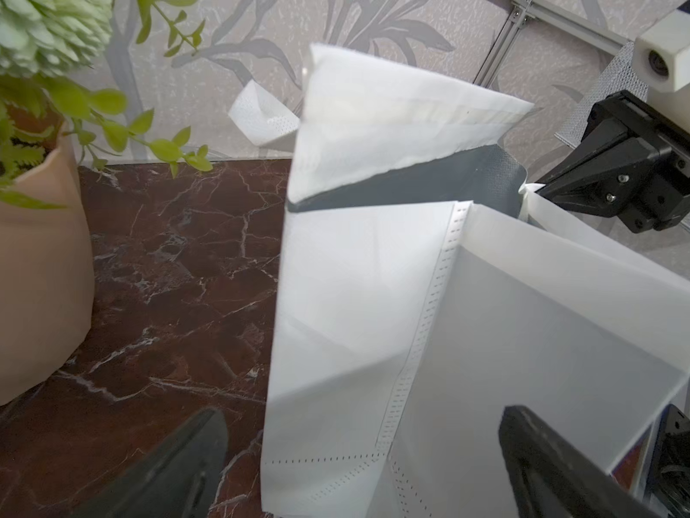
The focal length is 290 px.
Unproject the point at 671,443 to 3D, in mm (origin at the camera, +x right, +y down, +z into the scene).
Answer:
(483, 255, 401)

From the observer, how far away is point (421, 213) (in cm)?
11.5

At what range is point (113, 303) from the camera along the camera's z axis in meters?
0.318

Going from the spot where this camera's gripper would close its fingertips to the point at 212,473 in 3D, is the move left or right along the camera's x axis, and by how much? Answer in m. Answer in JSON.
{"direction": "left", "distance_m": 0.047}

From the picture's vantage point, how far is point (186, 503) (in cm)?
8.3

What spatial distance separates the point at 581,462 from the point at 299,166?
99 mm

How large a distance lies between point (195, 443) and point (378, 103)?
10.5cm

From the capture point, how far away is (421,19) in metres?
0.594

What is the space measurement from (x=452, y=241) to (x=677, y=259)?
78.4 cm

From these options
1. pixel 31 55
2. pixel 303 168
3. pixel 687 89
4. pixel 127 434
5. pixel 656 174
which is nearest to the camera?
pixel 303 168

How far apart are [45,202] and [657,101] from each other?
16.41 inches

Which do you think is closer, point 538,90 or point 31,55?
point 31,55

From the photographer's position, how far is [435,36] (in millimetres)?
639

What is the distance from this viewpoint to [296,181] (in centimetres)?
8.4

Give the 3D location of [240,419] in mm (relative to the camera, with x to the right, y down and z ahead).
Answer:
(-99, 143, 284)

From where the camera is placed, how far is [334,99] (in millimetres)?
74

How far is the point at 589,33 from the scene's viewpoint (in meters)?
0.594

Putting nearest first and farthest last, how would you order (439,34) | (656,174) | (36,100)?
1. (36,100)
2. (656,174)
3. (439,34)

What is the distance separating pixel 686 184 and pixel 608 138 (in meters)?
0.059

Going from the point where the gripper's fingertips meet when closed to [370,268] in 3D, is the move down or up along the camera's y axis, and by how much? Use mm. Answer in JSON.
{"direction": "up", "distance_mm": 47}

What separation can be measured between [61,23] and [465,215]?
169 mm

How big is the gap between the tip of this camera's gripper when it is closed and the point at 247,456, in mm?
226

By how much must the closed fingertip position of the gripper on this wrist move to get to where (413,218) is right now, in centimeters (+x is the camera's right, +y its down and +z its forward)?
(2.2, -6.5, 1.8)

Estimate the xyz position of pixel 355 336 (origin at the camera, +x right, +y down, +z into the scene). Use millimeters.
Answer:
(5, 31, 125)

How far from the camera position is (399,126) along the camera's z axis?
3.78 inches

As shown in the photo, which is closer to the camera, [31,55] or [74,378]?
[31,55]

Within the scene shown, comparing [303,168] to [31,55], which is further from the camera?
[31,55]
